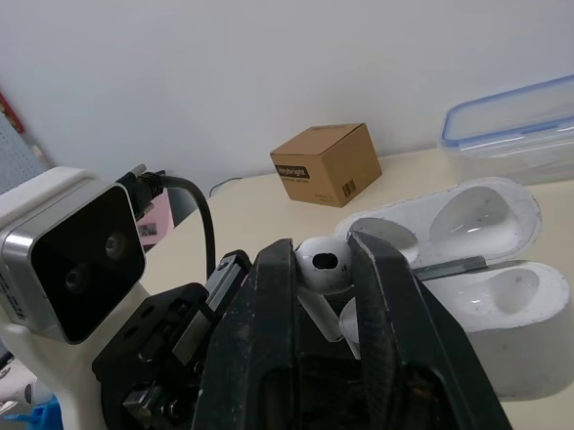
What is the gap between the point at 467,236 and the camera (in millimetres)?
102

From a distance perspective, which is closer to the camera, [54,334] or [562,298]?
[562,298]

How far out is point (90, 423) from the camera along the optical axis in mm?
122

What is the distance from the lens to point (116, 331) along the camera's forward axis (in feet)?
0.450

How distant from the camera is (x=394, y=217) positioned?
4.17 inches

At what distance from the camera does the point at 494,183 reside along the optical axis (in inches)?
3.76

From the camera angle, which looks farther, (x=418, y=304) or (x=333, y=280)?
(x=333, y=280)

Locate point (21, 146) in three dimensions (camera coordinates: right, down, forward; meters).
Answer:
(-0.807, -0.209, 1.151)

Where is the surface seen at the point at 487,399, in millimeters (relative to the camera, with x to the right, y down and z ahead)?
(30, 28, 57)

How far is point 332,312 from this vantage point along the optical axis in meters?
0.103

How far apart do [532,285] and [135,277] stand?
12.2 cm

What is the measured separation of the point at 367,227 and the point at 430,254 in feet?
0.061

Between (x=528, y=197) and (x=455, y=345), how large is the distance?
52 mm

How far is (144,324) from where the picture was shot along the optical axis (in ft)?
0.411

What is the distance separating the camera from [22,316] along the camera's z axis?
0.357 ft

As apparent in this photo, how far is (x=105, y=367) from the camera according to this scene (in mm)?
116

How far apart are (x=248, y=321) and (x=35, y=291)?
74mm

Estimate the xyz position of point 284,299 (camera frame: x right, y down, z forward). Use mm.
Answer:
(-1, 15, 69)

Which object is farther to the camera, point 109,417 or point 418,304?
point 109,417

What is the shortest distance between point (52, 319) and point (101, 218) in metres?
0.033

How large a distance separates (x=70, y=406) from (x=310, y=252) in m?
0.091
